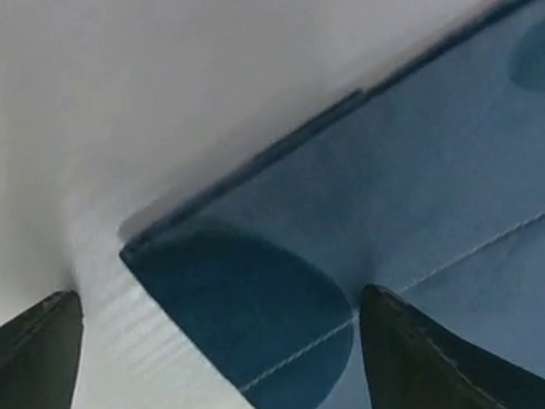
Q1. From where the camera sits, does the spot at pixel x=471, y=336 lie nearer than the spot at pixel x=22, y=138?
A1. nope

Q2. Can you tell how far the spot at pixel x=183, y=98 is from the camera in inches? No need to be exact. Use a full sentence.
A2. The estimated depth of the spot at pixel x=183, y=98 from the camera is 5 inches.

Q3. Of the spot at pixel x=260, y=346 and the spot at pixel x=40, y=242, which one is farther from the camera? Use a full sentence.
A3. Comparing the spot at pixel x=40, y=242 with the spot at pixel x=260, y=346, the object at greater depth is the spot at pixel x=260, y=346.

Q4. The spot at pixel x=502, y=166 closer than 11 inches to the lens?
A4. yep

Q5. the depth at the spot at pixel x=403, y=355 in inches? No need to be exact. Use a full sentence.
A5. Relative to the camera, the spot at pixel x=403, y=355 sits at a depth of 5 inches.

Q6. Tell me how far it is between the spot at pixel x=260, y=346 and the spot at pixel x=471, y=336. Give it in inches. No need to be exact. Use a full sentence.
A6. The vector from the spot at pixel x=260, y=346 to the spot at pixel x=471, y=336 has a length of 2 inches.

